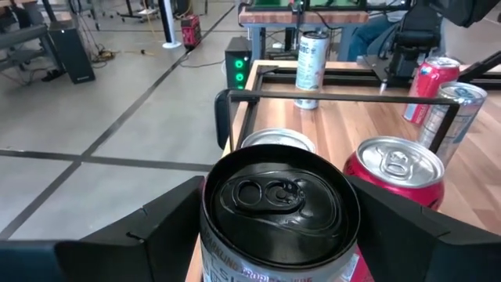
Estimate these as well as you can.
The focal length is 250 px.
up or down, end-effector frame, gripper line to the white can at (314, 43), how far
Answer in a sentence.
In the eye-in-hand camera, the up/down gap between the gripper's aim and the white can at (314, 43) is 0.070 meters up.
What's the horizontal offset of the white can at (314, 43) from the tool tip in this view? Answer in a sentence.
The off-center distance of the white can at (314, 43) from the gripper centerline is 0.107 meters right.
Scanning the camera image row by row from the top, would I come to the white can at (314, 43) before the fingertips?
Yes.
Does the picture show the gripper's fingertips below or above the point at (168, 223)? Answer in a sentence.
In the picture, the gripper's fingertips are above the point at (168, 223).
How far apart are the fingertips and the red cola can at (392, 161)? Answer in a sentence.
Distance from the claw tips to the red cola can at (392, 161) is estimated at 0.103 meters.
